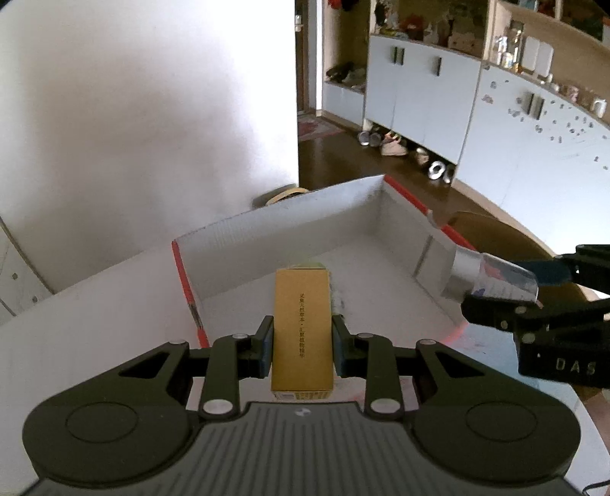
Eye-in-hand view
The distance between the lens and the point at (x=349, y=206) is 0.371 m.
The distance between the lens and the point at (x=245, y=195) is 1.249 m.
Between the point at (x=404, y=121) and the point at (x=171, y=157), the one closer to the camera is the point at (x=171, y=157).
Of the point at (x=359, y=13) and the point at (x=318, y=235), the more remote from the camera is the point at (x=359, y=13).
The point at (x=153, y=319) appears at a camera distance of 0.334 m.
